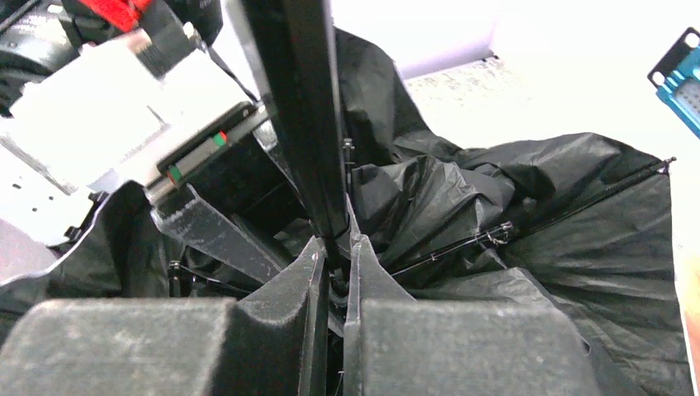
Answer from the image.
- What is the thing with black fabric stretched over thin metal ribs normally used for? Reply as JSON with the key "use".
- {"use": "keeping rain off a person"}
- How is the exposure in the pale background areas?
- Very bright, overexposed
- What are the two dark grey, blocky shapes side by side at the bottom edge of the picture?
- They are the fingers of the gripper.
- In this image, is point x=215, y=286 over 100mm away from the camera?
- Yes.
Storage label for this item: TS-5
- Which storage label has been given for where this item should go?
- The item should go to the place labelled TS-5.
